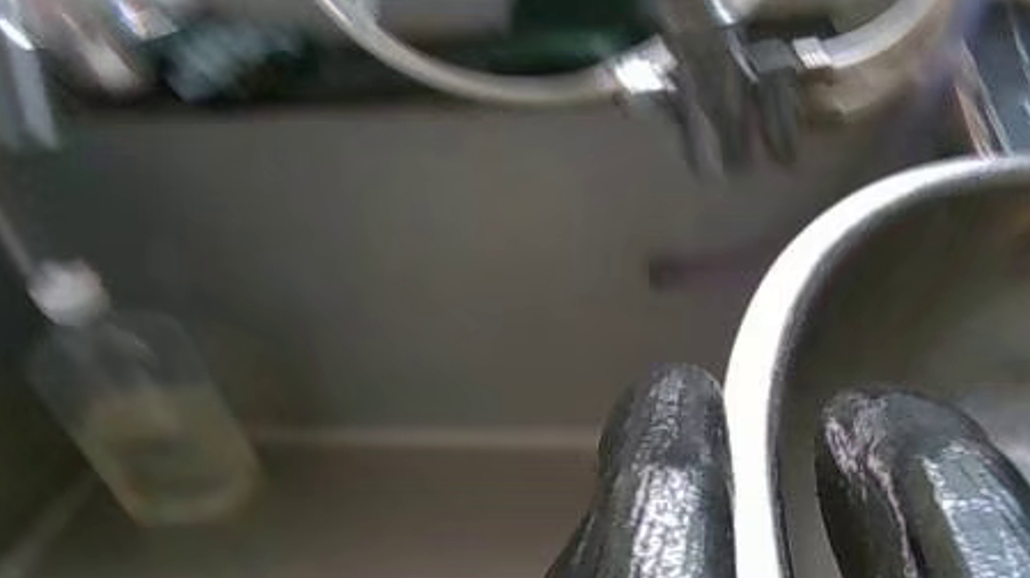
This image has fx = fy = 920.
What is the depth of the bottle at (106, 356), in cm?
52.8
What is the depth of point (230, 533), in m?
0.55
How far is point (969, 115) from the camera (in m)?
0.35
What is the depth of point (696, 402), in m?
0.09
